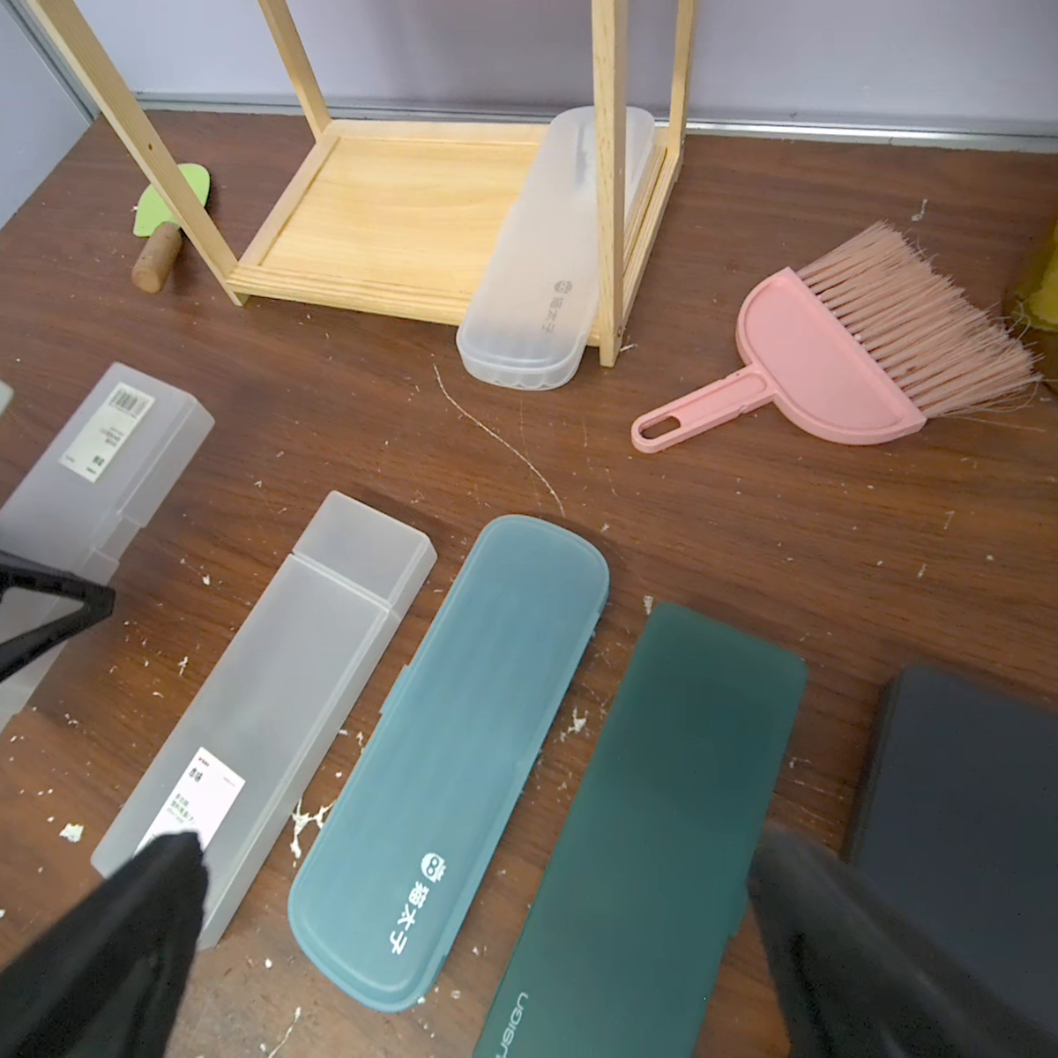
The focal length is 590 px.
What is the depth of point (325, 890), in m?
0.271
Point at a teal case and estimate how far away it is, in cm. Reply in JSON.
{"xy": [395, 865], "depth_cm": 26.8}
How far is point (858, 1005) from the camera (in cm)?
6.7
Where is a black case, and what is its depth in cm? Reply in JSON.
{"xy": [971, 846], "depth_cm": 22.1}
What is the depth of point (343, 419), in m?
0.413
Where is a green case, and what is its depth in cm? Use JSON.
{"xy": [636, 912], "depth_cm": 23.7}
